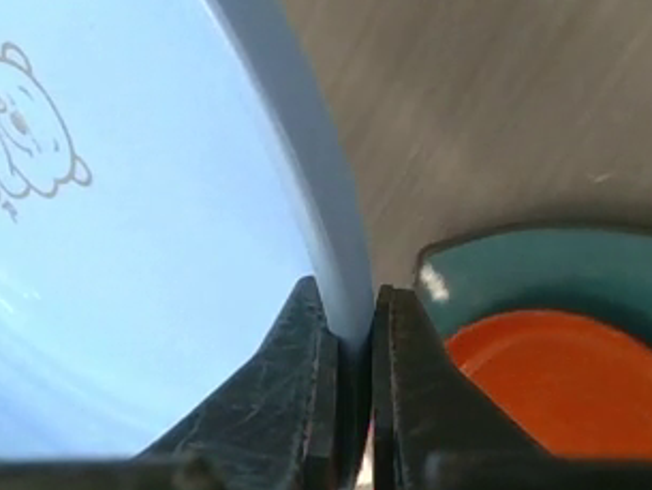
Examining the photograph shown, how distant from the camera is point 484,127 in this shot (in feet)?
1.370

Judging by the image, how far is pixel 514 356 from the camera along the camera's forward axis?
1.301 ft

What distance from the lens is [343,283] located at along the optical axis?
118 millimetres

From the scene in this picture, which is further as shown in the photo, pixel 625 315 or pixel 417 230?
pixel 417 230

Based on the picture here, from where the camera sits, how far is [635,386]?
35.6 centimetres

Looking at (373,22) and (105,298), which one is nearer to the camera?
(105,298)

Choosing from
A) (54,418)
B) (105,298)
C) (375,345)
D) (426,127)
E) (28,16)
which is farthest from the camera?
(426,127)

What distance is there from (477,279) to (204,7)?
1.038 feet

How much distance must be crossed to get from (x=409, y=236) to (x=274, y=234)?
0.312m

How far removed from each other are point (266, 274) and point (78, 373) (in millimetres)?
75

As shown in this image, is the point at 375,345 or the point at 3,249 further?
the point at 3,249

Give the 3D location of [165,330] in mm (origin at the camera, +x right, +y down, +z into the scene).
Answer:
(-31, 17, 186)

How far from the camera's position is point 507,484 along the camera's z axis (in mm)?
34

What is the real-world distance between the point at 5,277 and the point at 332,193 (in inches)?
4.76

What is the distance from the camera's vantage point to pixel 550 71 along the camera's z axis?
0.390 meters

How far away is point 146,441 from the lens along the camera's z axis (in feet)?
0.671

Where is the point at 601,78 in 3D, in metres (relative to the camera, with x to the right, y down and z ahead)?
(0.114, -0.069, 0.373)

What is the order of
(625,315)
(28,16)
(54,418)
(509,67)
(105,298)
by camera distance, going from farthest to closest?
1. (509,67)
2. (625,315)
3. (54,418)
4. (105,298)
5. (28,16)

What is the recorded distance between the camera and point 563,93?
38.7 cm

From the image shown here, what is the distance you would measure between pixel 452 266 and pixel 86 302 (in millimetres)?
239

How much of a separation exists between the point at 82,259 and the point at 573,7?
0.263 m

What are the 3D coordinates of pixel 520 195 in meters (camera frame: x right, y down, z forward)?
(0.087, -0.022, 0.409)

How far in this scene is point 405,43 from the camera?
0.444 m
